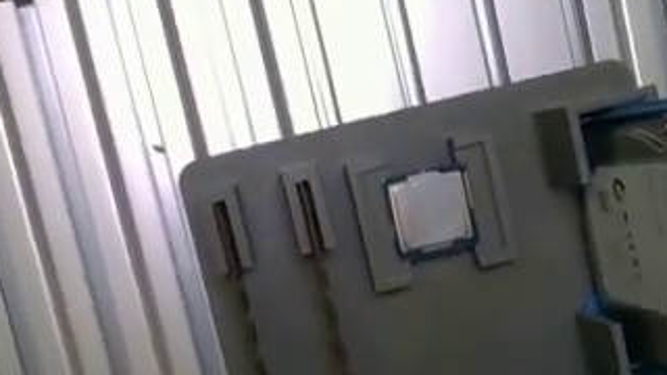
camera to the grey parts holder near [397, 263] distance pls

~36.1 cm.

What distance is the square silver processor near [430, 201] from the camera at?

~35.6 cm.

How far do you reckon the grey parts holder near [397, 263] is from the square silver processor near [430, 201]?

~3.1 cm.

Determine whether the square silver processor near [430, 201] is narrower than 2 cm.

No.

